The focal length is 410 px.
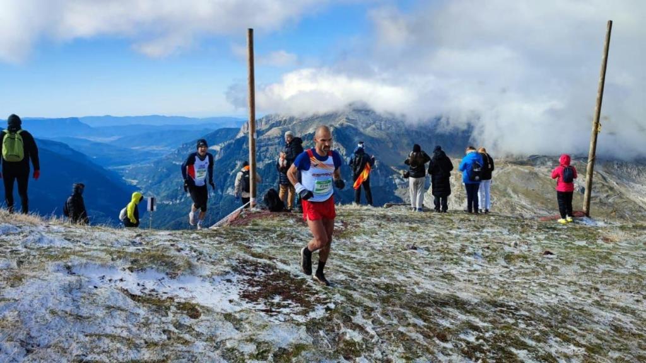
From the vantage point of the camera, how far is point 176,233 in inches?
466

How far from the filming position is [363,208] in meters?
21.6

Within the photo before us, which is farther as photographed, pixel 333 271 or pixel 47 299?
pixel 333 271

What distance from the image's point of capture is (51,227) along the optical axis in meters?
9.88

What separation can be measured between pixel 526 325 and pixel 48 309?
26.3 feet

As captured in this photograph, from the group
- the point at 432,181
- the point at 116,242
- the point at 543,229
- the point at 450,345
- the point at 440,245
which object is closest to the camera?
the point at 450,345

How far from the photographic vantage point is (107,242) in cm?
933

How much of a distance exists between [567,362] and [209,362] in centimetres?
562

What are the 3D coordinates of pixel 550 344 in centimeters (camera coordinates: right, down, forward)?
(398, 285, 709)

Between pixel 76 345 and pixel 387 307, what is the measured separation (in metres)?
5.01

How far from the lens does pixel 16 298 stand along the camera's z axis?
557cm

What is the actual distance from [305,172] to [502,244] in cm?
989

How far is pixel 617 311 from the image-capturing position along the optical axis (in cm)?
933

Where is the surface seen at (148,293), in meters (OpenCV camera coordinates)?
(-2.93, 1.88, 6.81)

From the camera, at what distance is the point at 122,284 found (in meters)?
6.89

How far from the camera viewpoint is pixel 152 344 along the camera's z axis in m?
5.30

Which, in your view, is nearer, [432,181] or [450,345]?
[450,345]

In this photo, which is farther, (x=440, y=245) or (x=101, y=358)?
(x=440, y=245)

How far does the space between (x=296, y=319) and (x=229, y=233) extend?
6604 millimetres

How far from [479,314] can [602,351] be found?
206 centimetres

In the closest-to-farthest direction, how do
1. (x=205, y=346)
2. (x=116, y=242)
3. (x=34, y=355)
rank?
(x=34, y=355), (x=205, y=346), (x=116, y=242)

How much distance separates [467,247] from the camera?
46.9 ft

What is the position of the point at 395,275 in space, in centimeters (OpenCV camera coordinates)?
(185, 240, 1030)
